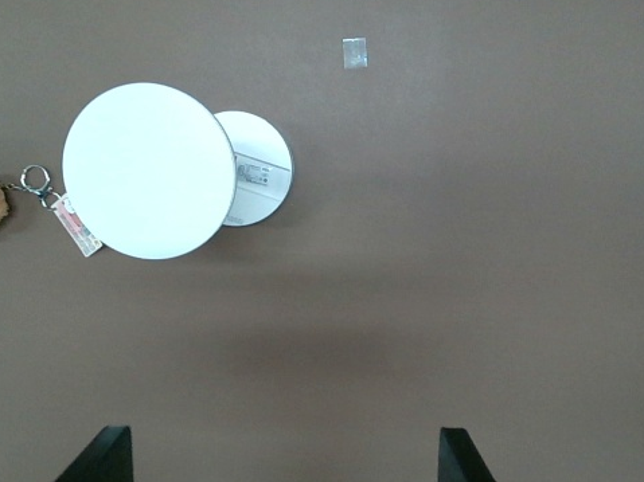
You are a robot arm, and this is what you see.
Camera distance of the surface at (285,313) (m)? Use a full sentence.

The distance between the lens and the surface at (285,313) is 0.594 metres.

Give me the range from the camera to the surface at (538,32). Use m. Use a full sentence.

The estimated depth of the surface at (538,32) from the camera is 0.541 metres.

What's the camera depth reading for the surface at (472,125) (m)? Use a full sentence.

By my estimate, the surface at (472,125) is 0.557 metres from the camera.

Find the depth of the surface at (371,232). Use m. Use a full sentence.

The surface at (371,232) appears at a camera distance of 0.578 metres.

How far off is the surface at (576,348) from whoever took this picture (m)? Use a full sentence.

The distance between the lens and the surface at (576,348) is 0.600 metres.

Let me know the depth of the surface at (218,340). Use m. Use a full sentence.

In camera coordinates, the surface at (218,340) has a depth of 0.599 metres.

